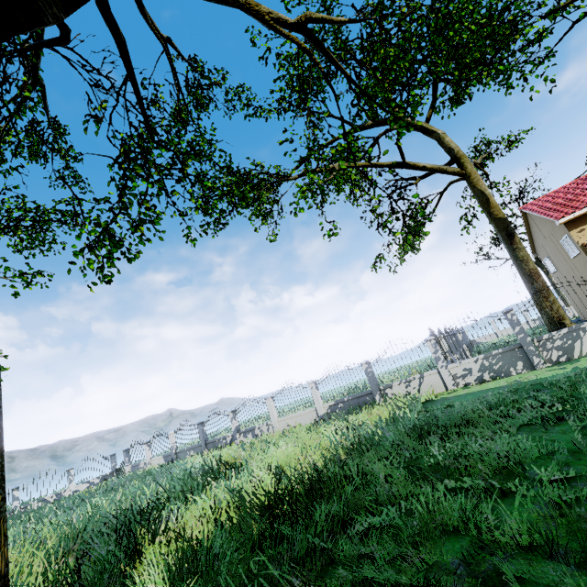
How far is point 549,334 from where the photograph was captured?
1089cm

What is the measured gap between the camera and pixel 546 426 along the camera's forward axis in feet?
16.7

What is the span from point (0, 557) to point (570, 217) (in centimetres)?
2594

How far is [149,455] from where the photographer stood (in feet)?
75.5

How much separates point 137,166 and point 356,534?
1037cm

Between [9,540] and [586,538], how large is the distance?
1374 centimetres

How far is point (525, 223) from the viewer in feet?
82.1

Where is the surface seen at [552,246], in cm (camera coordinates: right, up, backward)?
(1993, 363, -2258)

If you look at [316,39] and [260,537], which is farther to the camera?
[316,39]

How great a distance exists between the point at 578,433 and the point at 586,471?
1.37m

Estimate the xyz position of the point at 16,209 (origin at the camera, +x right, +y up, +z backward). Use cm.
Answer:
(-1750, 529, -1852)

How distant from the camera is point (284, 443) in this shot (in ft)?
30.7

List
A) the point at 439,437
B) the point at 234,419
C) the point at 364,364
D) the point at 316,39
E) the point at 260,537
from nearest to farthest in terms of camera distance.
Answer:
the point at 260,537, the point at 439,437, the point at 316,39, the point at 364,364, the point at 234,419

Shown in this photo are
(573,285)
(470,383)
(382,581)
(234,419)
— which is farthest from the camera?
(573,285)

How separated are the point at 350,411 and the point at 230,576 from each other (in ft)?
37.1

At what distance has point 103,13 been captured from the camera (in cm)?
579

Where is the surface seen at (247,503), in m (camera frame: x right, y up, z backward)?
(-0.93, -4.22, -5.88)

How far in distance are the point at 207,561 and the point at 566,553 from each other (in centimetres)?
428

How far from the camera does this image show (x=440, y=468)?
473 centimetres

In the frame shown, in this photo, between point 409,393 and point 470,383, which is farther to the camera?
point 409,393

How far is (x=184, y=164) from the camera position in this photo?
33.9 ft

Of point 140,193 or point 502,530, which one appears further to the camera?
point 140,193

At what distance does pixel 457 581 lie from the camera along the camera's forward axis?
2578 millimetres
